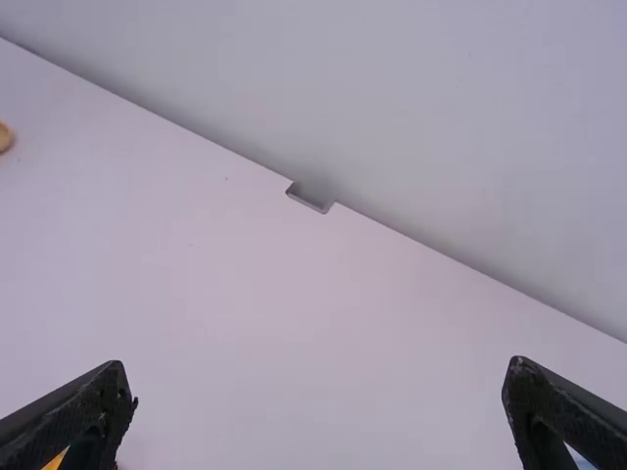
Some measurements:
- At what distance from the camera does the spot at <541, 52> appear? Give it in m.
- The spot at <541, 52> sits about 0.346 m away.
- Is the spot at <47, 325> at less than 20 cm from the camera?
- no
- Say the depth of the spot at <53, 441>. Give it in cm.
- About 6.9 cm.
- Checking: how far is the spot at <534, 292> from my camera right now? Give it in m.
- Close to 0.510 m.
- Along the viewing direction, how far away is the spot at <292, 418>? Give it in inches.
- 13.8 in or so.
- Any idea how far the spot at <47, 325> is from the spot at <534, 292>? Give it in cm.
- Estimated: 57.0 cm.
